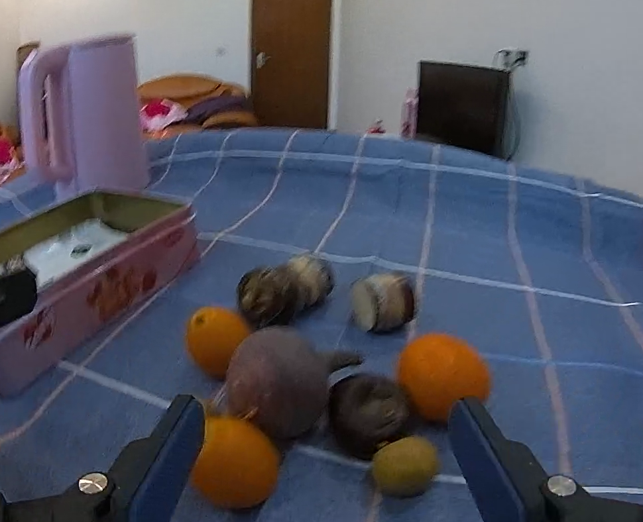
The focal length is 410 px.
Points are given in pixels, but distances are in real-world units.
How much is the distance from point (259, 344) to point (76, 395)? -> 11.8 centimeters
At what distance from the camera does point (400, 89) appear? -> 271.2 centimeters
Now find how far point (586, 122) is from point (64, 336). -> 154.0 centimeters
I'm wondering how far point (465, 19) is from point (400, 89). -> 94.9 centimeters
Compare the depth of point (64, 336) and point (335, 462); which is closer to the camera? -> Point (335, 462)
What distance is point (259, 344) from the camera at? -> 16.4 centimeters
